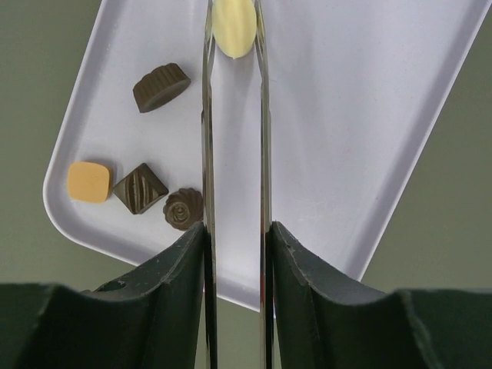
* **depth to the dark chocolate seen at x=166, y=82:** 7.2 inches
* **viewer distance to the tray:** 7.9 inches
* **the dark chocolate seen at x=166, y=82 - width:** 0.8 inches
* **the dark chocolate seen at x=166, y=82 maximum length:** 1.3 inches
